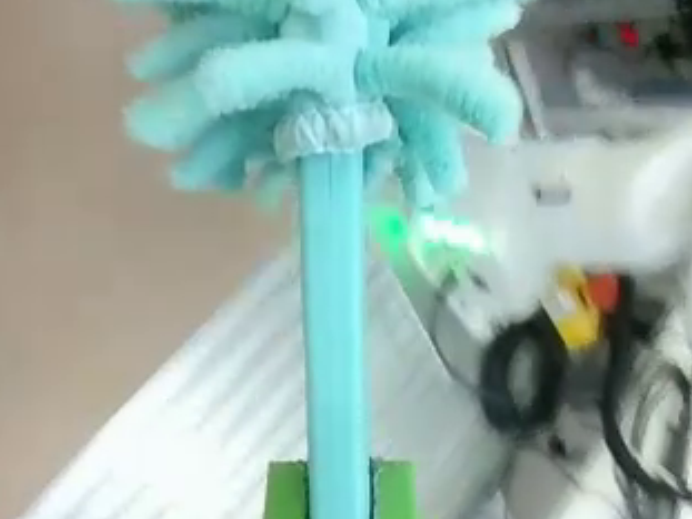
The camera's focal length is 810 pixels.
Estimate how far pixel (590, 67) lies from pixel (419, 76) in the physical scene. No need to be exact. Roughly 232 cm in a straight line.
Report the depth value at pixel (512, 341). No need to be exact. Approximately 90 cm.
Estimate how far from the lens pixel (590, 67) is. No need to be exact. 226 cm from the camera.
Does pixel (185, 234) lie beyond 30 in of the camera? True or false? False.
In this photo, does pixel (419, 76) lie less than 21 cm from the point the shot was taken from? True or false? True.
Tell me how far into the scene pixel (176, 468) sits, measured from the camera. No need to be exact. 63 cm.
